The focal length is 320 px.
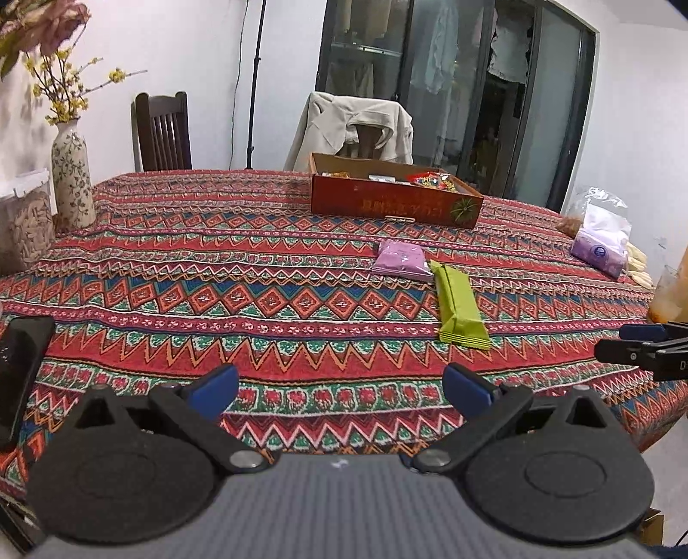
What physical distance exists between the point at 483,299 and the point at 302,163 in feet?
3.835

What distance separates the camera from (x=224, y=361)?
24.2cm

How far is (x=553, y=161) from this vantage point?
220.1 cm

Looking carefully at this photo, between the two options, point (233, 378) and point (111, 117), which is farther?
point (111, 117)

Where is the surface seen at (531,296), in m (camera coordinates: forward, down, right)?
(0.396, 0.014, 0.266)

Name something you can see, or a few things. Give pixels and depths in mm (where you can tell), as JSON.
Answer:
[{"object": "vase", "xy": [72, 172]}, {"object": "red box", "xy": [394, 202], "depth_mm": 541}, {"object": "bagged purple pack", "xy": [602, 250], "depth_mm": 519}, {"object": "green packet", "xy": [459, 306], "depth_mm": 315}]

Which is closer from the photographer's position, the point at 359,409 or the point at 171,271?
the point at 359,409

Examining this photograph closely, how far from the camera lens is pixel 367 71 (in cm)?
185.2

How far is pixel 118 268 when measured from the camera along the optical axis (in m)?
0.323

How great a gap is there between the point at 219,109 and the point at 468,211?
1.455 m

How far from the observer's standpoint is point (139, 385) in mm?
204

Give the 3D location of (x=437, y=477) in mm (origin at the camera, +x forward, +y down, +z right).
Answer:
(54, 38, 19)

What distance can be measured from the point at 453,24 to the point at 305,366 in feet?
9.400

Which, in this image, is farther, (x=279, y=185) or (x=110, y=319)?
(x=279, y=185)

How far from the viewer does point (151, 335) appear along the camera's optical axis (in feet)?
0.822

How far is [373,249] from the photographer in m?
0.448

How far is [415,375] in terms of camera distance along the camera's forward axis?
0.845ft

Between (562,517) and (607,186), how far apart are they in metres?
3.114
